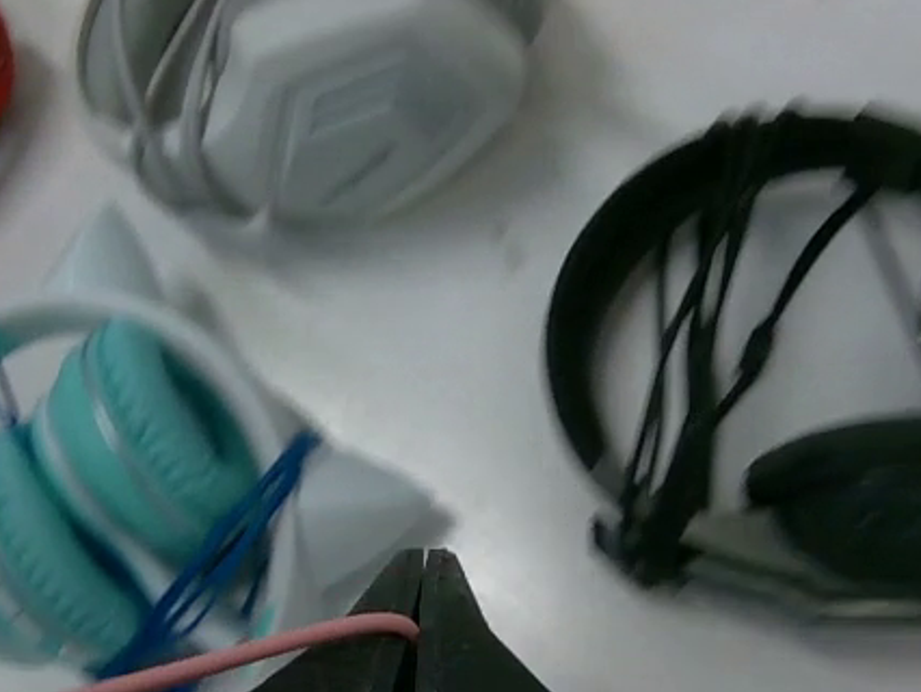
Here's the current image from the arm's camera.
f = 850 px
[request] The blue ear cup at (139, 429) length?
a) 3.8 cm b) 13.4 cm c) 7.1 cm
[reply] c
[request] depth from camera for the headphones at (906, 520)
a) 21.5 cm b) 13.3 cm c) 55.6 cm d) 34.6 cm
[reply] a
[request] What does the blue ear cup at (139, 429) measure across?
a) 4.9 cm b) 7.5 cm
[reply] a
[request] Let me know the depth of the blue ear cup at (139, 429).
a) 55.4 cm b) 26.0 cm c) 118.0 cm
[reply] b
